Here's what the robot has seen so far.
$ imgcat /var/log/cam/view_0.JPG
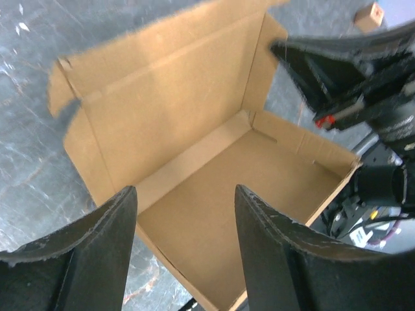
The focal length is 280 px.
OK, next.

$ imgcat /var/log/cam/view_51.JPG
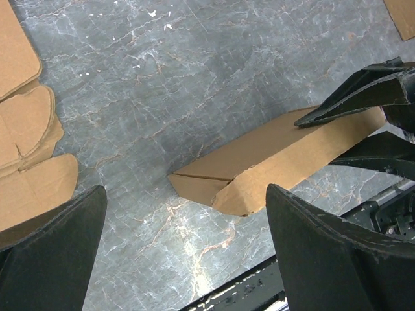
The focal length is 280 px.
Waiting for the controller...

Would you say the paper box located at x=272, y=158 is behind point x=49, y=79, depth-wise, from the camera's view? No
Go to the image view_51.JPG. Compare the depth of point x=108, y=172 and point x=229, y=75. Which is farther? Point x=229, y=75
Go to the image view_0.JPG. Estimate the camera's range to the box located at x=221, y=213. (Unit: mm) 280 millimeters
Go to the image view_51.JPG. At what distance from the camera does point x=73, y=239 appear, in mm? 102 millimeters
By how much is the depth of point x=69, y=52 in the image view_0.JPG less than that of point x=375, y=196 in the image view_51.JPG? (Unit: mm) 203 millimeters
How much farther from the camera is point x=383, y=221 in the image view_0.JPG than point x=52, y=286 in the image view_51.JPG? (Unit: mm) 389 millimeters
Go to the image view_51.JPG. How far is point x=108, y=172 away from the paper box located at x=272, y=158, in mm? 180 millimeters
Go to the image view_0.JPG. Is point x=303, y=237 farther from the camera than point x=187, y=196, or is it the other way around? Point x=187, y=196
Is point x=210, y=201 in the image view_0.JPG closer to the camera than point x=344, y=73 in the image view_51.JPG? Yes
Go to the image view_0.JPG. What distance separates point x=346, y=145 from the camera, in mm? 462 millimeters
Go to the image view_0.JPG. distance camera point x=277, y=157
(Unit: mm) 327 millimeters
